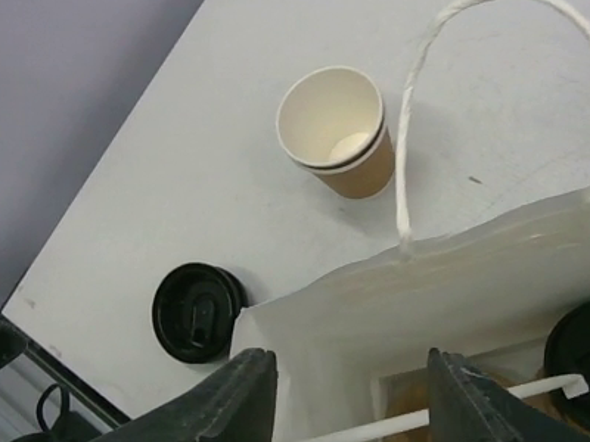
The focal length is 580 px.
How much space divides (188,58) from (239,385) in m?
0.625

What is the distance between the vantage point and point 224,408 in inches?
3.90

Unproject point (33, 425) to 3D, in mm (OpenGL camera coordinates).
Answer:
(-261, -205, -591)

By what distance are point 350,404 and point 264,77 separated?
40.0 cm

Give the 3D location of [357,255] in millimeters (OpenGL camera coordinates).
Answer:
(57, -31, -522)

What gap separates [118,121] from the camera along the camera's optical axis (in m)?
0.737

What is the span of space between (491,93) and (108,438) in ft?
1.674

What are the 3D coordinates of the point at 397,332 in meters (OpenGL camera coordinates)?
(0.059, -0.064, -0.327)

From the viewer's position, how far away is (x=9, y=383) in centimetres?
62.1

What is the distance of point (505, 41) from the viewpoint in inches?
21.28

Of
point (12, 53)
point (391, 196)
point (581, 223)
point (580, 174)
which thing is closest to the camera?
point (581, 223)

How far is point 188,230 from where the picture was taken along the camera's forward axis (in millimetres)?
603

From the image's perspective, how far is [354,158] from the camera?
44.7cm

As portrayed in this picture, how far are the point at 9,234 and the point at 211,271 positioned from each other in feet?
0.967

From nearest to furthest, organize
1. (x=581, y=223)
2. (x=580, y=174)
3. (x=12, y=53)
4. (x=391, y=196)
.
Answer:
(x=581, y=223)
(x=580, y=174)
(x=391, y=196)
(x=12, y=53)

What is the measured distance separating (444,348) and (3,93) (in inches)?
19.98

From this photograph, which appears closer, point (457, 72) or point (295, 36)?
point (457, 72)

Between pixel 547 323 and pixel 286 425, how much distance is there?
0.207m

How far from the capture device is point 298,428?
0.256 m

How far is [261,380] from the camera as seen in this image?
12.9 cm

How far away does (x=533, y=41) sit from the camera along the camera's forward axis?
529mm

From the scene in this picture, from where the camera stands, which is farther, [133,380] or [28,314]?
[28,314]

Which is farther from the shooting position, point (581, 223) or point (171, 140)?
point (171, 140)
